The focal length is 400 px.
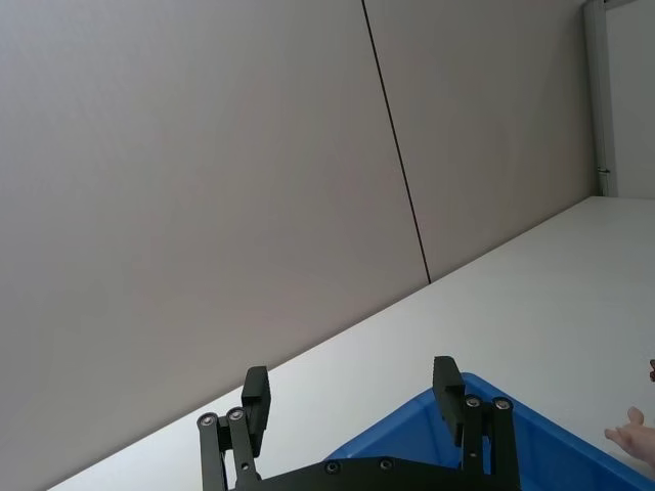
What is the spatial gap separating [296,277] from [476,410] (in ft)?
1.39

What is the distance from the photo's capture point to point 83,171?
0.42 meters

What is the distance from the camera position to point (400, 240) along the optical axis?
2.074 ft

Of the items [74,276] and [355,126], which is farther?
[355,126]

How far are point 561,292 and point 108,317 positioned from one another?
56.4 cm

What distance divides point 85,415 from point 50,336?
0.10 metres

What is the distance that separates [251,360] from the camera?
54.2cm

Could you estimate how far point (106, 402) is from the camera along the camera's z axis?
1.520ft

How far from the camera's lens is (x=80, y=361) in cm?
44.5

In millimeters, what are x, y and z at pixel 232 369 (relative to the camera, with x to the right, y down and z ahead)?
(-127, 172, 531)

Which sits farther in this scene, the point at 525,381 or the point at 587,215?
the point at 587,215

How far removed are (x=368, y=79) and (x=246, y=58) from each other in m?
0.17

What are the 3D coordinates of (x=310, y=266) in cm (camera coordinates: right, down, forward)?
(-2.6, 3.8, 56.6)

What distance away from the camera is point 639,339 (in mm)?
415

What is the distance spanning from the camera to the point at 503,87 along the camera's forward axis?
660 mm

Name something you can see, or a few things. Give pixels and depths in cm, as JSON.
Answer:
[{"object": "pale upright strip", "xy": [595, 93], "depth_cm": 71.9}]

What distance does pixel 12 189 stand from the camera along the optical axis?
398 millimetres

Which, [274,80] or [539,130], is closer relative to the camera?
[274,80]
